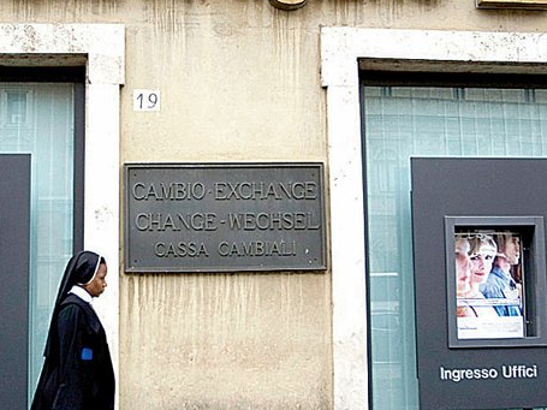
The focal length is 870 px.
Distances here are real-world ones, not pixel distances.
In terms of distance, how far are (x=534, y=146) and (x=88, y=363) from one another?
14.0ft

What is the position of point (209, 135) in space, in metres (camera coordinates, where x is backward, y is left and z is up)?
(-6.65, 0.49, 0.53)

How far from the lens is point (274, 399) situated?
21.2 ft

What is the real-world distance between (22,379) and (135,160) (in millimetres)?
1845

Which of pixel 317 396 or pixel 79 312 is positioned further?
pixel 317 396

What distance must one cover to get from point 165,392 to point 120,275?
929 millimetres

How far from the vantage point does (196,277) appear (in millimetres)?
6502

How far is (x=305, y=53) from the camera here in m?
6.83

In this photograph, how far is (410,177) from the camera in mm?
7039

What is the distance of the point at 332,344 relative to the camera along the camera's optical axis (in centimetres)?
654

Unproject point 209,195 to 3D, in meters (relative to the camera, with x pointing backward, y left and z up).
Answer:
(-6.56, 0.48, 0.07)

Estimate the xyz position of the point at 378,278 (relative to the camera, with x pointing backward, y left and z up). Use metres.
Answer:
(-7.00, -0.83, -0.59)

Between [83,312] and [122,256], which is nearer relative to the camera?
[83,312]

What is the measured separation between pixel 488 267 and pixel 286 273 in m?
1.67

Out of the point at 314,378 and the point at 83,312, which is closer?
the point at 83,312

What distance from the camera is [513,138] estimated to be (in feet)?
24.2

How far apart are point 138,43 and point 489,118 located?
2955 mm

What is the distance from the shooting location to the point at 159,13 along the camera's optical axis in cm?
672

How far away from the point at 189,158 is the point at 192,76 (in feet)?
2.09

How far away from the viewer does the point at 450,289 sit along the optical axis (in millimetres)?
6764

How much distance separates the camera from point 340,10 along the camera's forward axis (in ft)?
22.7
